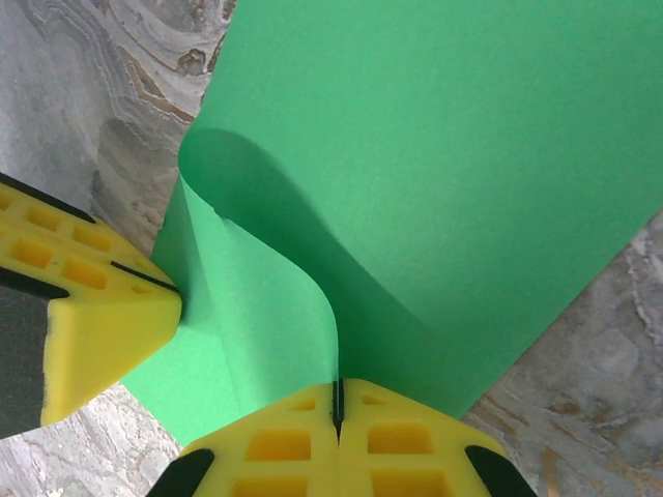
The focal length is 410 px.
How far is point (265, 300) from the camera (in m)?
0.10
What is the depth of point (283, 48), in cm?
9.1
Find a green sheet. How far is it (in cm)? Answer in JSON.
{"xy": [450, 161], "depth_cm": 8.0}
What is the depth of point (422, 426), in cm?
7.0
